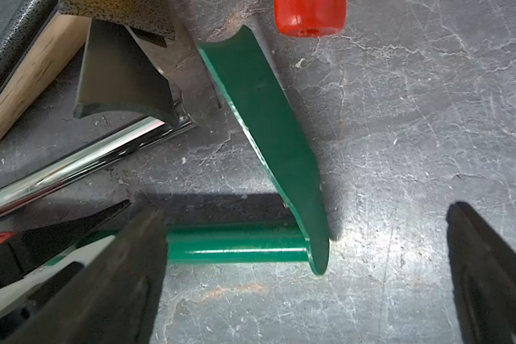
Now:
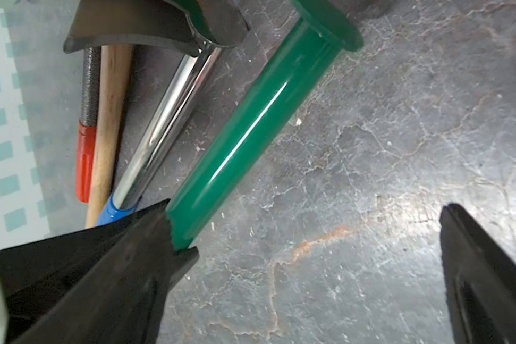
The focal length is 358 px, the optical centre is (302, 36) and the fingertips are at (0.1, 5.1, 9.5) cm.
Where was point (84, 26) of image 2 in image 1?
[89, 92]
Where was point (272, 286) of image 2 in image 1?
[170, 317]
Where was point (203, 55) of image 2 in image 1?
[177, 126]
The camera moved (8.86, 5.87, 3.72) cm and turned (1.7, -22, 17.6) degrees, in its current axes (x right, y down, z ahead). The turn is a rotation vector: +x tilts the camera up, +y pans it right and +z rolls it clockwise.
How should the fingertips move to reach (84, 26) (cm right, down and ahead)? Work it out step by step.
Match in image 1: (89, 92)
Lens distortion: small
With the camera's turn undone = (89, 92) rotated by (-1.7, 22, -17.6) degrees = (268, 131)
Disparity in x = 268 − 84 = 184 px
Pixels from centre = 268 − 302 = -34 px
Depth = (focal length × move right − pixels from centre × move ahead) / disparity = (358 × 8.86 − (-34) × 3.72) / 184 = (3171.88 − (-126.48)) / 184 = 3298.36 / 184 = 17.9 cm
Right of the camera = (x − centre x) × depth / focal length = (84 − 302) × 17.9 / 358 = -10.9 cm
Down from the camera = (y − centre y) × depth / focal length = (26 − 36) × 17.9 / 358 = -0.5 cm
Offset = (right, down, depth) − fingertips = (-10.9, -0.5, 17.9) − (0.1, 5.1, 9.5) = (-11.0, -5.6, 8.4) cm
Would the fingertips close on that exact spot? no
